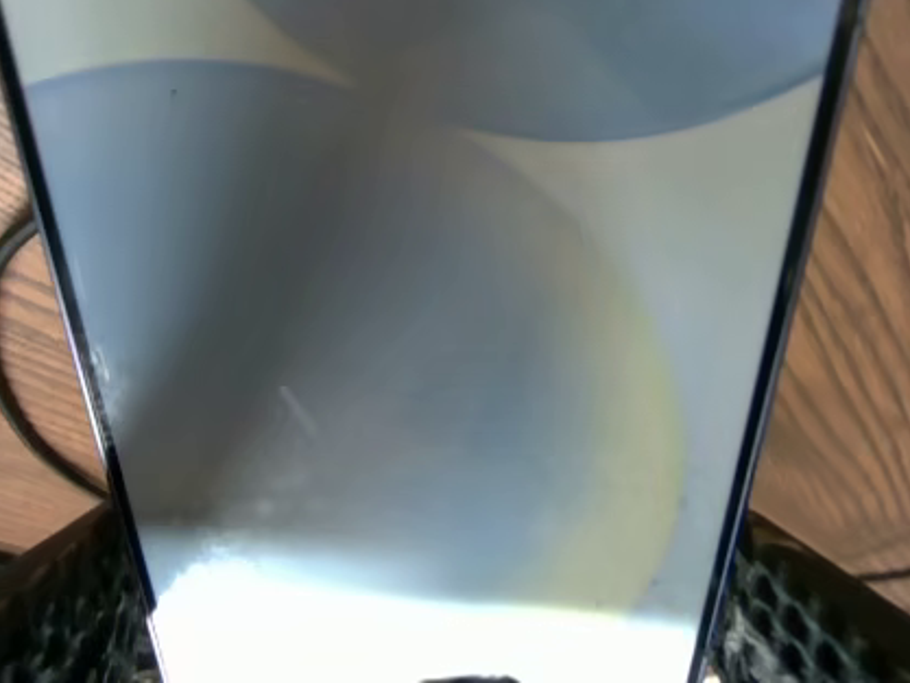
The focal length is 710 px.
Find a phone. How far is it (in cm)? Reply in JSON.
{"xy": [426, 127], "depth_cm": 6.0}
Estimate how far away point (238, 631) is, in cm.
9.5
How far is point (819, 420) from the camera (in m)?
0.227
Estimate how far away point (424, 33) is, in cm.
5.6
